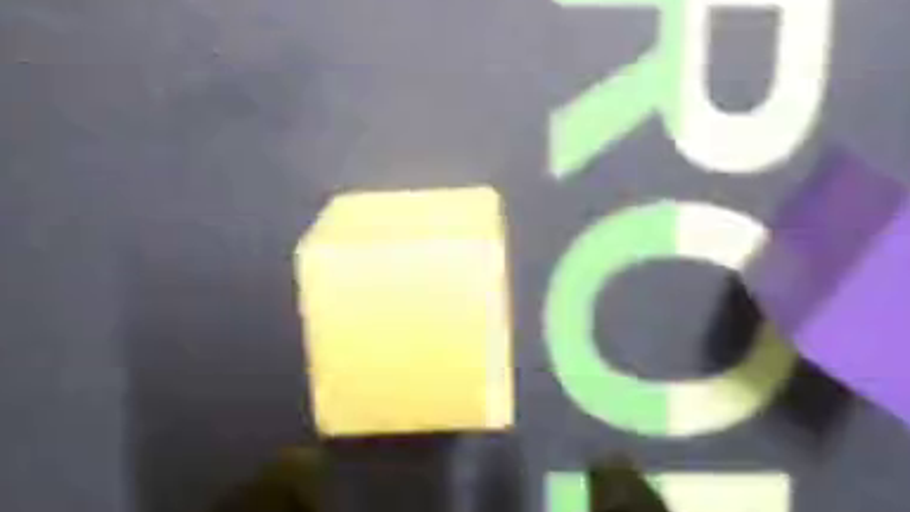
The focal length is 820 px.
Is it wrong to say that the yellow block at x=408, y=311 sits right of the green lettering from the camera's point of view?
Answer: Yes.
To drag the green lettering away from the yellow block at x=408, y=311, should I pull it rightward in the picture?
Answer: Yes.
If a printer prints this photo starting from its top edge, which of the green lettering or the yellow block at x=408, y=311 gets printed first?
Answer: The green lettering.
